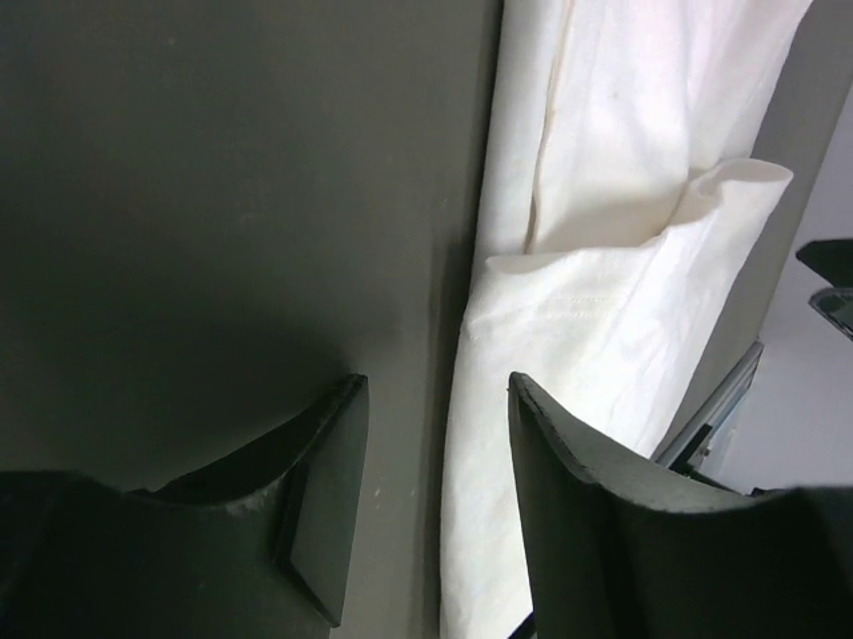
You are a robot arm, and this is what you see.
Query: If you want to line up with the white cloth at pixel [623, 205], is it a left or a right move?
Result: Right
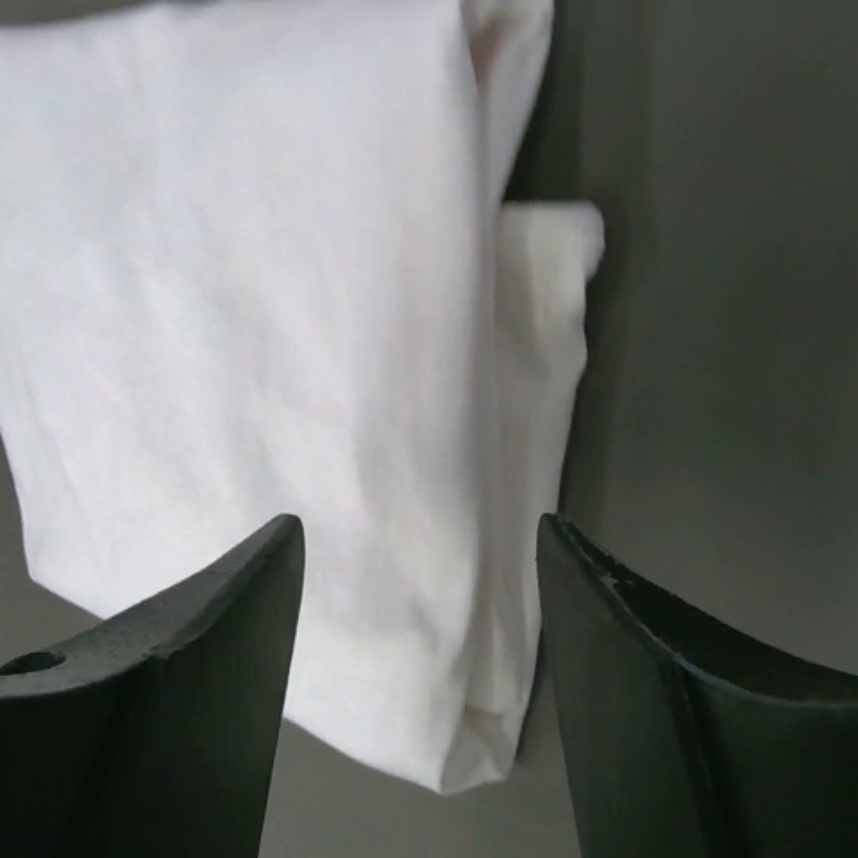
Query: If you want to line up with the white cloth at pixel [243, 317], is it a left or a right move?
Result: Left
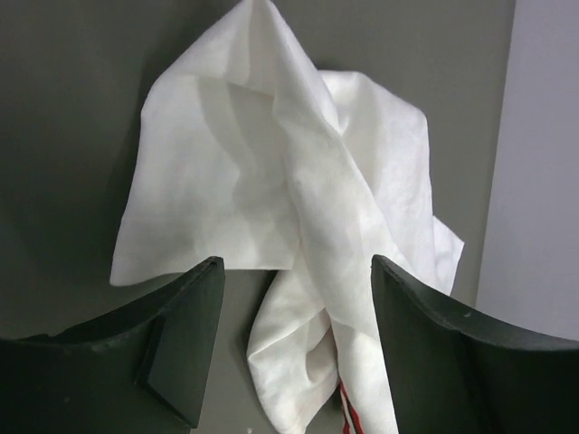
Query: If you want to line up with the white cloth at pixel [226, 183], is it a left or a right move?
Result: Left
